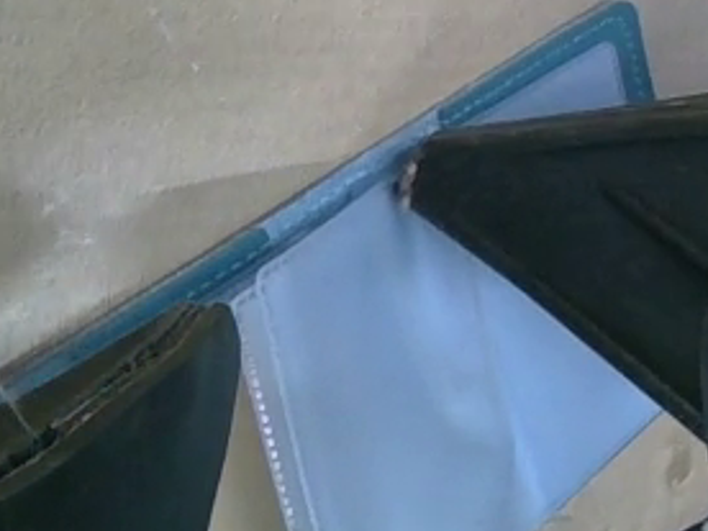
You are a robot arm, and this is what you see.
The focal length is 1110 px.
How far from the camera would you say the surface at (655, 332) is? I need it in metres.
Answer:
0.188 metres
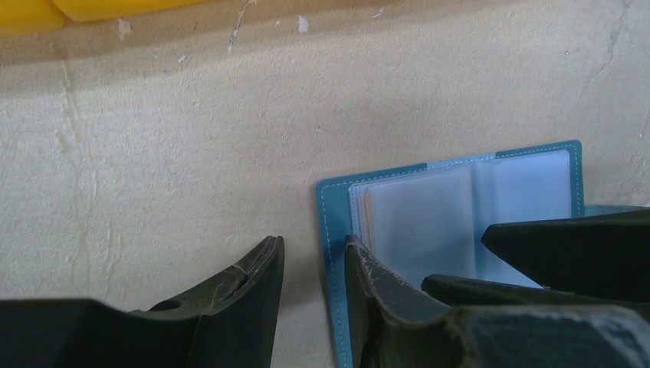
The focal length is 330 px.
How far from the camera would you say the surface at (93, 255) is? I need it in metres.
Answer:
0.132 metres
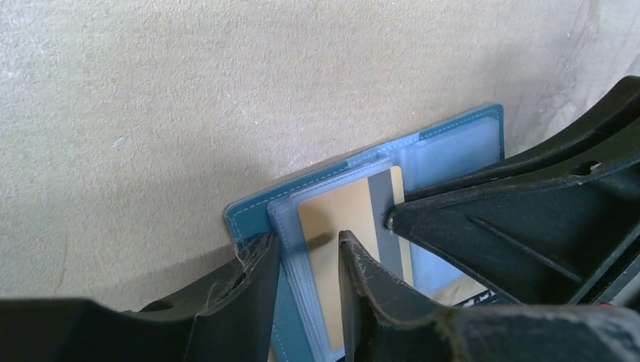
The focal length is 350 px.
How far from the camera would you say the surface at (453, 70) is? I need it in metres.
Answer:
0.177 metres
